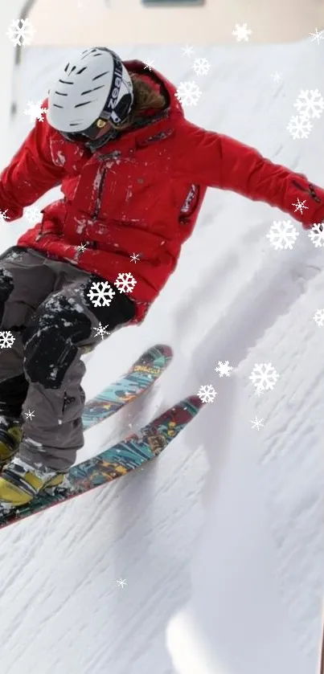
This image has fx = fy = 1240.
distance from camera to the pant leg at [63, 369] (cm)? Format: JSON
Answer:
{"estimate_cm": 345.3}
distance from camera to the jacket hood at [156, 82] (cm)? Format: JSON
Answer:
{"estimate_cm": 348.9}
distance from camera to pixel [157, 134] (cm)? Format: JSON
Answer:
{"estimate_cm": 349.2}
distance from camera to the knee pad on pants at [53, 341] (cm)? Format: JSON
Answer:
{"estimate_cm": 343.1}
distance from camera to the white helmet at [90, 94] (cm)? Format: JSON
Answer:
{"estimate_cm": 332.5}
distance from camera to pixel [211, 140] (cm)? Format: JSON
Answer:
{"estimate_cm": 347.6}
